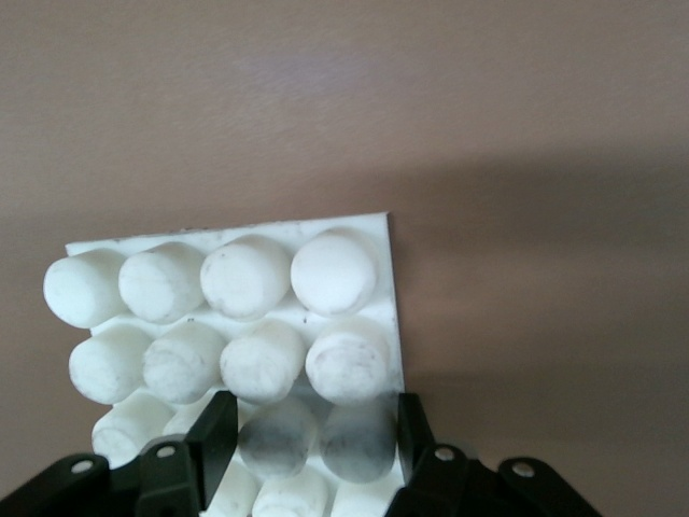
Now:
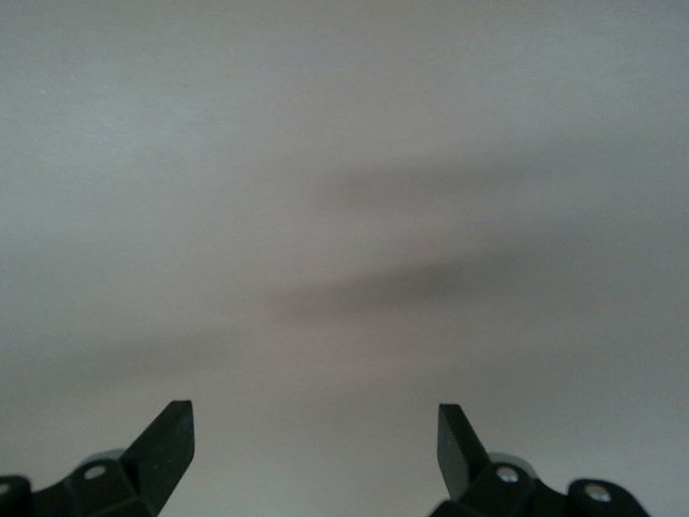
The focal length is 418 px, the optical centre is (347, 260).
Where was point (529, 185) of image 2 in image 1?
out of view
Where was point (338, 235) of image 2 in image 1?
out of view
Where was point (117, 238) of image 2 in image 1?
[271, 55]
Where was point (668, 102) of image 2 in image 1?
out of view
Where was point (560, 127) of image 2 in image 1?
out of view
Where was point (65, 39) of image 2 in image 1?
out of view
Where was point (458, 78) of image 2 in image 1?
out of view
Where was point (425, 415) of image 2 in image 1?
out of view
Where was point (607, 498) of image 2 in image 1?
on the gripper
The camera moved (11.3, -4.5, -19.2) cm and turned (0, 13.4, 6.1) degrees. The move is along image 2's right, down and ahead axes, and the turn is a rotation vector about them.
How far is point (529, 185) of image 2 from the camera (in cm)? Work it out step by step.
Match in image 1: out of view, so can't triangulate
Estimated depth ≈ 32.8 cm
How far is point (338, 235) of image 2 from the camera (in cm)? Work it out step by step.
Match in image 1: out of view, so can't triangulate
Estimated depth ≈ 32.8 cm
